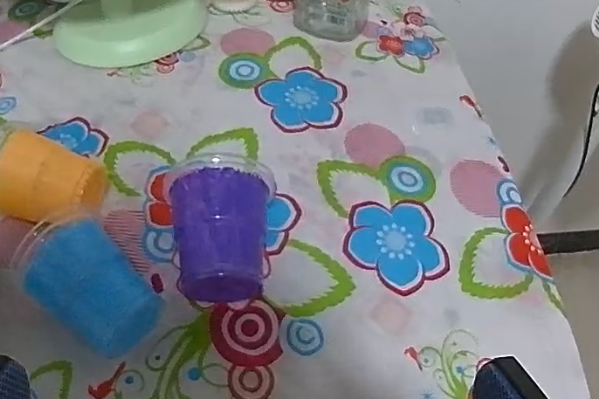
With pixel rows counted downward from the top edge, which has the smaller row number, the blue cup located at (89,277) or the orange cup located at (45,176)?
The orange cup.

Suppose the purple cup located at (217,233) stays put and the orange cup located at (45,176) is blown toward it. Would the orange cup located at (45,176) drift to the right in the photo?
Yes.

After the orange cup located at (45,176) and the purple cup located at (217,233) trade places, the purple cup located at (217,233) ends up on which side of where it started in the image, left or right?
Left.

